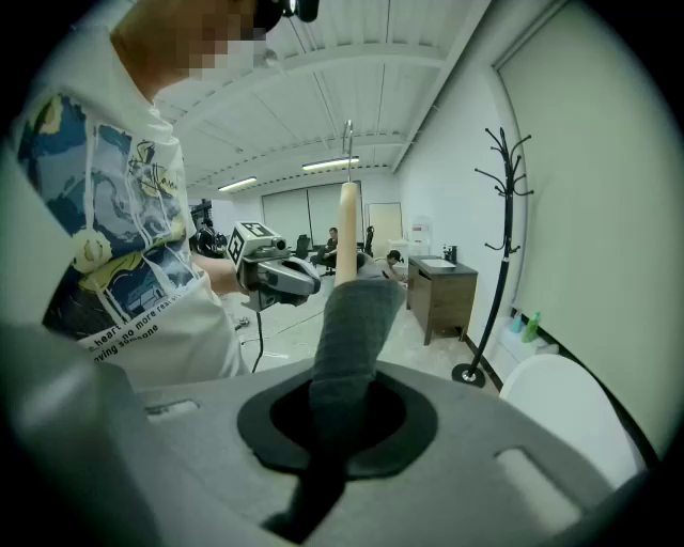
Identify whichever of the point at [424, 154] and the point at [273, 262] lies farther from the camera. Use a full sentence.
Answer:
Of the point at [424, 154] and the point at [273, 262], the camera is farther from the point at [424, 154].
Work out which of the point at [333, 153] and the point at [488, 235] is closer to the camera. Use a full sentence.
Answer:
Between the point at [333, 153] and the point at [488, 235], the lens is nearest to the point at [488, 235].
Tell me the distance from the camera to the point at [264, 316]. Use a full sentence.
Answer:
Measured from the camera, the point at [264, 316] is 213 centimeters away.
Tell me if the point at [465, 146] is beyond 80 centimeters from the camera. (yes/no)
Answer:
Yes.
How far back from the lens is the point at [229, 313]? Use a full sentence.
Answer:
Measured from the camera, the point at [229, 313] is 223 centimeters away.
